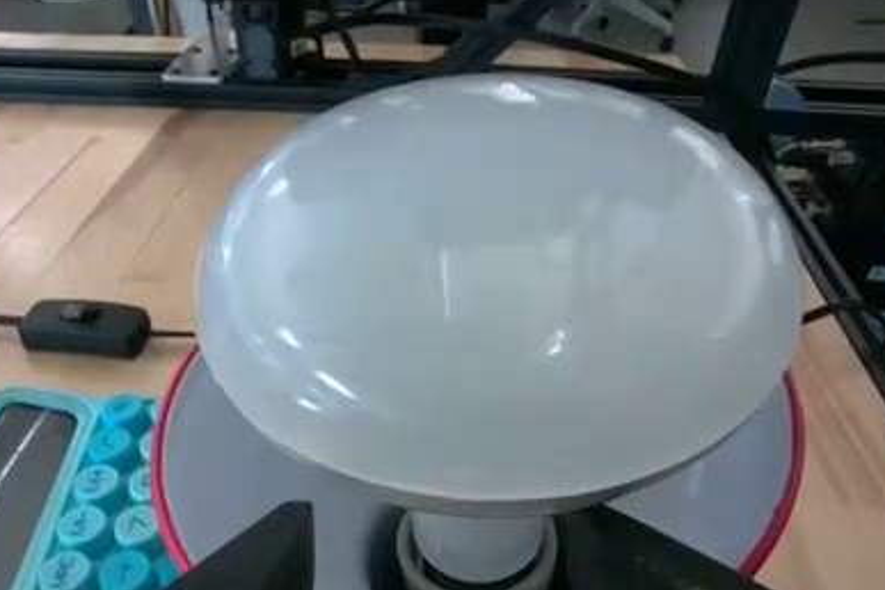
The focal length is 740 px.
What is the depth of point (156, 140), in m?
0.558
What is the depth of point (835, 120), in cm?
55.1
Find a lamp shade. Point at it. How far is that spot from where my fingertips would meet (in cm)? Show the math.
Where the fingertips would meet: at (445, 535), depth ≈ 11.0 cm
Lamp shade: at (499, 280), depth ≈ 10.7 cm
Ahead = object depth − fingertip depth = 10.7 − 11.0 = -0.3 cm
Right of the fingertips ≈ 0.8 cm
Down from the fingertips ≈ -3.7 cm
Total distance = √(ahead² + right² + down²) = √((-0.3)² + 0.8² + (-3.7)²) = 3.8 cm
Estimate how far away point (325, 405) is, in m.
0.103
